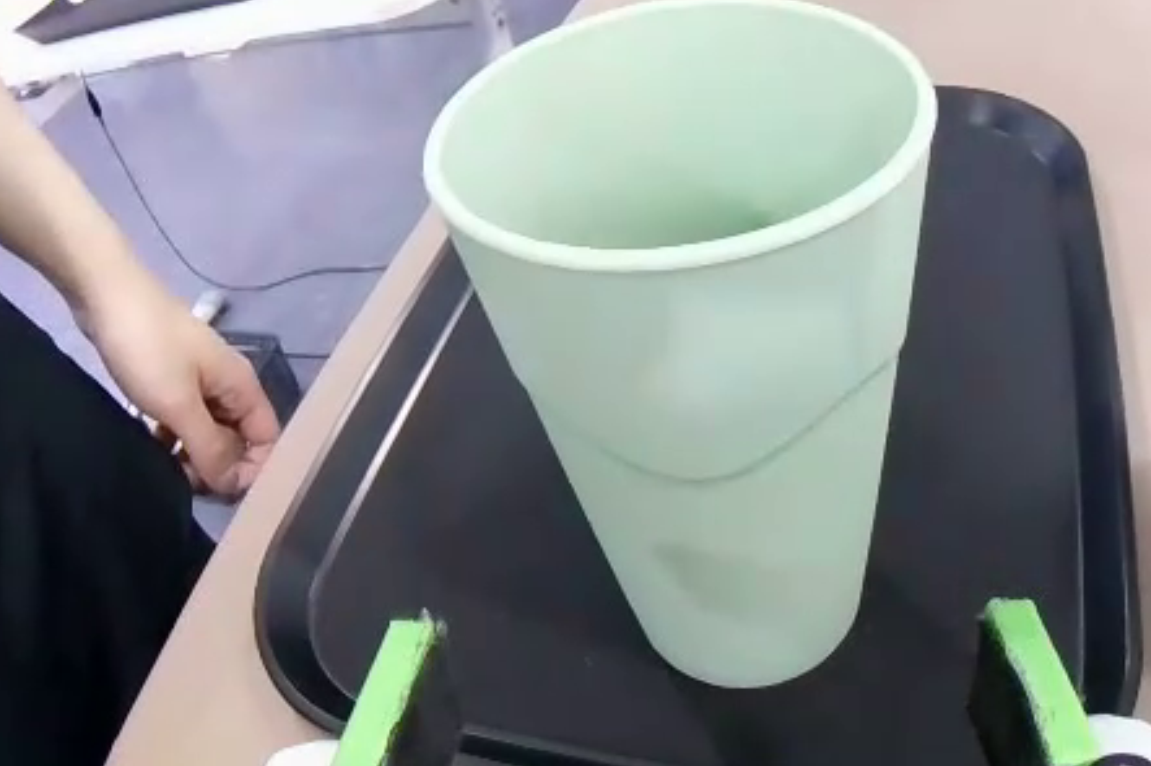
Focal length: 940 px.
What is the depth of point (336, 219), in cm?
203.0
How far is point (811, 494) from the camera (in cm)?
18.2
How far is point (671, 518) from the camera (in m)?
0.181
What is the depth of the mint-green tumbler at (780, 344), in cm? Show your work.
Actual size ≈ 12.6 cm
Opposite edges: (616, 13), (871, 528)
Apparent size = √((871 - 616)² + (528 - 13)²) = 575 px
Depth = focal length · actual size / apparent size = 940 · 12.6 / 575 = 20.6 cm
